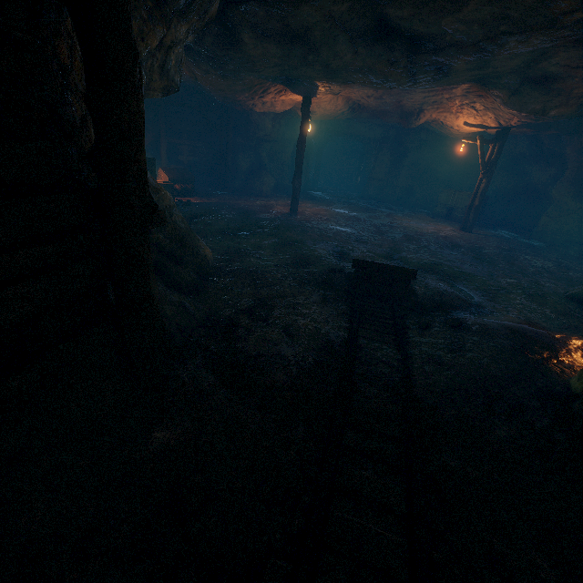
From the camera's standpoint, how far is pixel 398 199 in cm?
2253

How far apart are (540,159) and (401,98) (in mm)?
9794

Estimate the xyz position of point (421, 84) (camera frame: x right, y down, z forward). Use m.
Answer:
(3.63, -5.79, 8.14)

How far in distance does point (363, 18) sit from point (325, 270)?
490cm

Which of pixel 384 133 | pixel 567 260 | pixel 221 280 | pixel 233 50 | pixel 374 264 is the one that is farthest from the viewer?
pixel 384 133

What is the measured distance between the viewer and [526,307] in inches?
256

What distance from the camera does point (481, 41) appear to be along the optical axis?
18.2 feet

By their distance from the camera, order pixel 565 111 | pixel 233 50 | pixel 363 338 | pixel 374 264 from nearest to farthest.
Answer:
pixel 363 338 < pixel 374 264 < pixel 233 50 < pixel 565 111

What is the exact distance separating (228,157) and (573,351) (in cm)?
1695

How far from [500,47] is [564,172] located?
1398cm

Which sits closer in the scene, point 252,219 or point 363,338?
point 363,338

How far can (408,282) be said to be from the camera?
5430 mm

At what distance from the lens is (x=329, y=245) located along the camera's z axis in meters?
9.17

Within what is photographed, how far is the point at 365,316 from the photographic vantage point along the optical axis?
5.10 m

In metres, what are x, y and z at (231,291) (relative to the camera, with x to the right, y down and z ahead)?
(-1.11, -0.01, 5.44)

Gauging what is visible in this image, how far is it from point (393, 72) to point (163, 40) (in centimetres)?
523

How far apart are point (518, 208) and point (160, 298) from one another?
21443 millimetres

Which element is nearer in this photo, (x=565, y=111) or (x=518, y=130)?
(x=565, y=111)

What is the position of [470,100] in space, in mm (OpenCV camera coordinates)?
(7076, -7544, 11523)

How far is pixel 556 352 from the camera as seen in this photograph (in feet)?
15.6

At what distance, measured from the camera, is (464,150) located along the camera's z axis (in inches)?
769

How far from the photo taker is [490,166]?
13.6m

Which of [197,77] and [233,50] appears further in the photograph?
[197,77]
